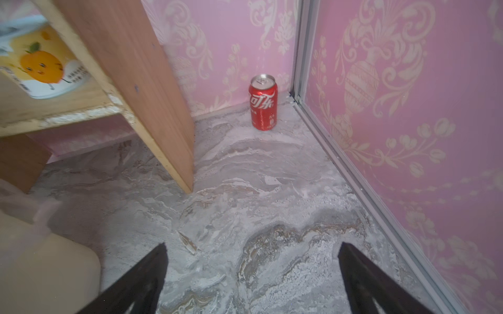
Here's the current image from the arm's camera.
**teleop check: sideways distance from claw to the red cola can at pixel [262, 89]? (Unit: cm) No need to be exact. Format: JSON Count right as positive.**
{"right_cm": 2}

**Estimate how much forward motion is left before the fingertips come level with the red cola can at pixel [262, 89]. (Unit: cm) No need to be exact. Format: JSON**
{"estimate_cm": 32}

